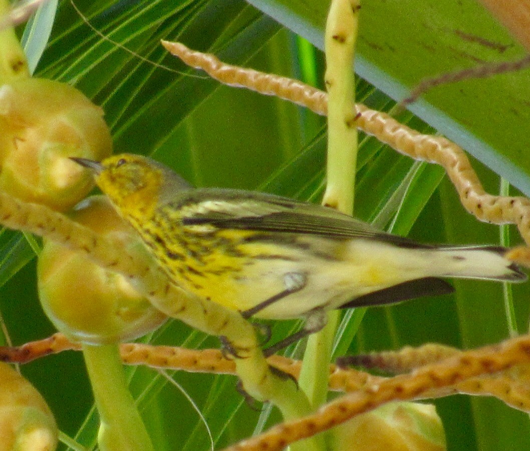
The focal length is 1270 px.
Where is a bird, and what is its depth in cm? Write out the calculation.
Position in the image: (278, 246)
Opposite edges: (74, 159), (523, 281)
Size in pixels = √((523 − 74)² + (281 − 159)²) = 465 px
True size ≈ 12.5 cm
Distance = focal length × true size ÷ size in pixels = 1270 × 12.5 ÷ 465 = 34.1 cm
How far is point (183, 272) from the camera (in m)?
0.349
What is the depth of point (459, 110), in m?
0.264
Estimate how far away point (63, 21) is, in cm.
37.2
